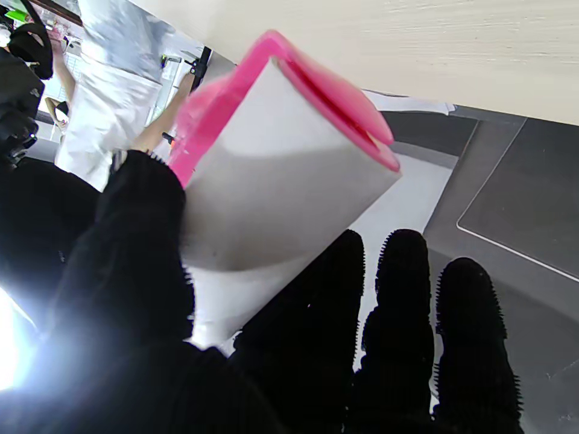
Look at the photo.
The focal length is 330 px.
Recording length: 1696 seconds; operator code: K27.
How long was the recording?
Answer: 1696 seconds
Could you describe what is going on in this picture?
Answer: Black fingers are around a white, rounded object with a bright pink end, close to the camera. A pale surface runs along the top and grey panels are on the right. Someone in light clothing is in the background at the upper left.
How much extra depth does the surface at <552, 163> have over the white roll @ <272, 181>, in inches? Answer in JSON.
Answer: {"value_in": 12.8}
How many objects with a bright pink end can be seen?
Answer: One
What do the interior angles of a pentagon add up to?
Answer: The interior angles of a pentagon add up to 540 degrees.
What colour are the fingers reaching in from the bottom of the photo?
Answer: Black
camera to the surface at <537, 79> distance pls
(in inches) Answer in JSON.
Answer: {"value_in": 11.3}
